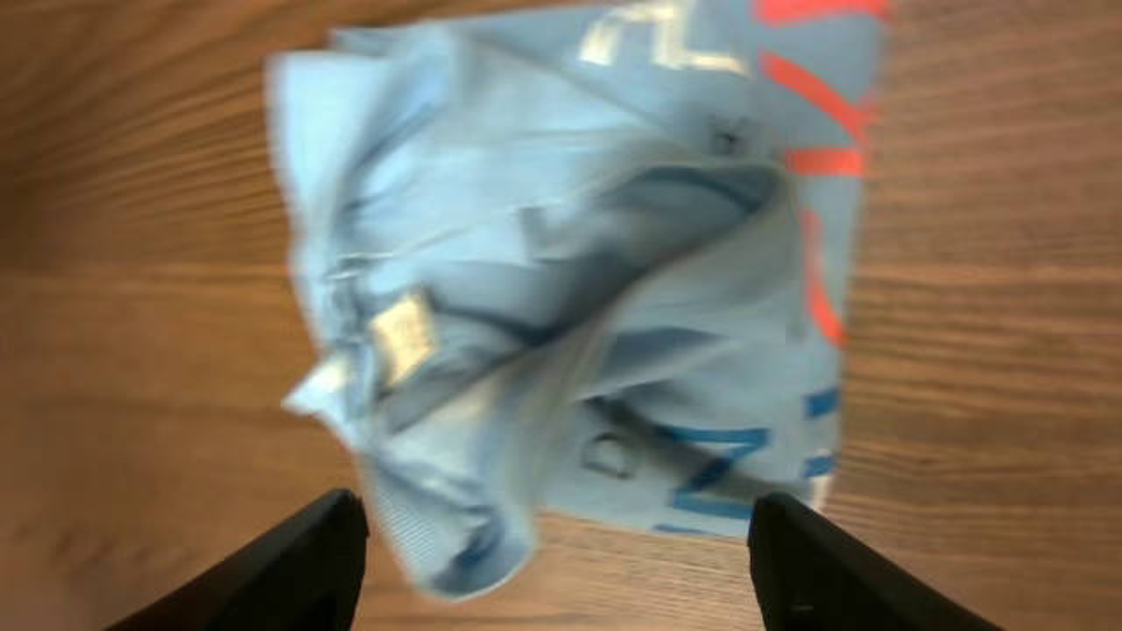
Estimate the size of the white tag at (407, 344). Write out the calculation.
Physical size ~ 2.4 cm
Opposite edges: (396, 304), (415, 370)
Size in pixels = sqrt((415 - 396)**2 + (370 - 304)**2) = 69 px
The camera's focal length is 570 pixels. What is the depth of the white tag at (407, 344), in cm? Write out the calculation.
Depth = focal length * physical size / size in pixels = 570 * 2.4 / 69 = 19.8 cm
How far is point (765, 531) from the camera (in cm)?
8.9
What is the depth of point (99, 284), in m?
0.296
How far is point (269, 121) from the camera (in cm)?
25.0
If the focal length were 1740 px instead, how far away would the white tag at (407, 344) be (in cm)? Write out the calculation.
Depth = focal length * physical size / size in pixels = 1740 * 2.4 / 69 = 60.5 cm
